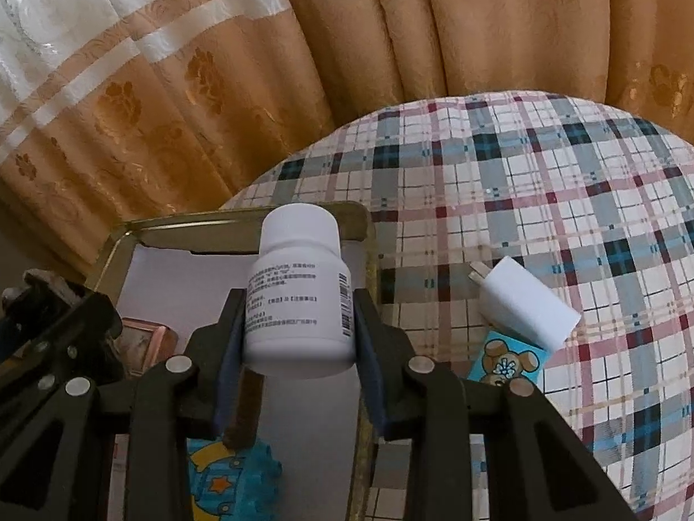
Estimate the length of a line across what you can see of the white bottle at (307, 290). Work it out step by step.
Physical span ≈ 3.2 cm
Edges: (247, 290), (351, 290)
Apparent span = 351 - 247 = 104 px
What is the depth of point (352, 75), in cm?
34.7
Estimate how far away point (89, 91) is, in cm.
41.6
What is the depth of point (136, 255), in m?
0.257
